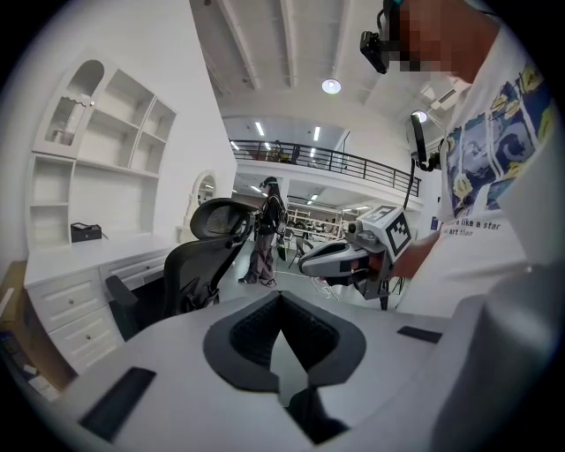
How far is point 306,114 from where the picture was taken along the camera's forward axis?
13.677 ft

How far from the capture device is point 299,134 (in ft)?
17.131

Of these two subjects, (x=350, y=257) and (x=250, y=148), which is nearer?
(x=350, y=257)

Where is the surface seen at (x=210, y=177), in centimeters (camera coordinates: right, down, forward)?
(-107.3, -72.7, 185.0)

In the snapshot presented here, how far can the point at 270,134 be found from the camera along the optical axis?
17.954 feet

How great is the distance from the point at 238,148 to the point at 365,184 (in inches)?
192.87

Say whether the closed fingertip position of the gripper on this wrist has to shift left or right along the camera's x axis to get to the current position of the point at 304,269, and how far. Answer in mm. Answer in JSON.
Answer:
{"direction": "right", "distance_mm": 30}

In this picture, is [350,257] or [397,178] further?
[397,178]

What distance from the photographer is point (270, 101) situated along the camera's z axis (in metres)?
4.133

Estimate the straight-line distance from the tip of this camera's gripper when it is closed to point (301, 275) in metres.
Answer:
2.590

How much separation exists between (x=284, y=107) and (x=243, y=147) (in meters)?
2.306

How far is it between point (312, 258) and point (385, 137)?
6.601m

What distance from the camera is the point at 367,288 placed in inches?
7.97

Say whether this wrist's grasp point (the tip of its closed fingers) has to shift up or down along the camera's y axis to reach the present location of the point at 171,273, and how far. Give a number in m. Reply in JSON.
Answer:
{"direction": "down", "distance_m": 0.086}

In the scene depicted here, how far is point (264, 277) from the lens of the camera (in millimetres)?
2026

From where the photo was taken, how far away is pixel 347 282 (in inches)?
9.24

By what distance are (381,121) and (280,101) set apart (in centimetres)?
413.2

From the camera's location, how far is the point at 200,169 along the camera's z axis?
1.621m

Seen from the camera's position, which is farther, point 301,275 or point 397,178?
point 397,178

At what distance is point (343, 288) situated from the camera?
2140mm

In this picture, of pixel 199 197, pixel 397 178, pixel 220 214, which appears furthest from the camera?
pixel 397 178

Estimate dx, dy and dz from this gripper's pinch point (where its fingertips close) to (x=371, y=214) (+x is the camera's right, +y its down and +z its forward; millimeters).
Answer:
(161, -74, 109)

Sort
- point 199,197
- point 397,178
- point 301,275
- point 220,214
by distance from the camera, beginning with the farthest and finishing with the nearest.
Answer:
point 397,178
point 301,275
point 199,197
point 220,214

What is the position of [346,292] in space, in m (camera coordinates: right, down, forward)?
(1.125, 1.154, 1.984)

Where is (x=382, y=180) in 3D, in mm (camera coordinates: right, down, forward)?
(3699, -1611, 3984)

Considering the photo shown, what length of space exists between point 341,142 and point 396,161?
2.492 metres

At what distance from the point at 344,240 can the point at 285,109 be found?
5.976 m
